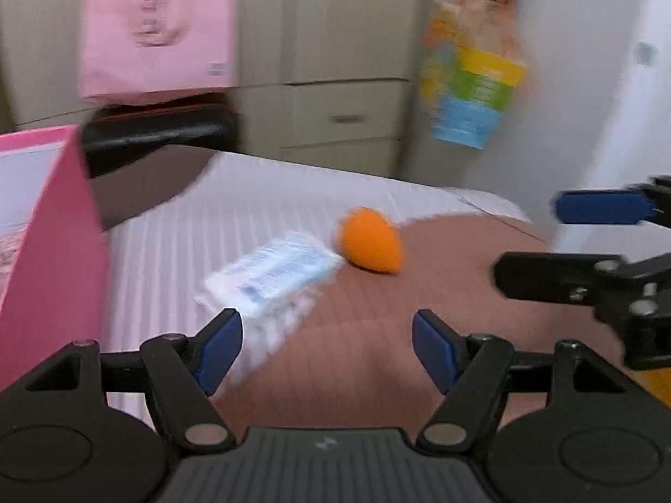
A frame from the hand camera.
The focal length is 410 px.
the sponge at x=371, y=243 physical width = 44 millimetres
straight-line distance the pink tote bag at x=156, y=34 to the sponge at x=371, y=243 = 662 millimetres
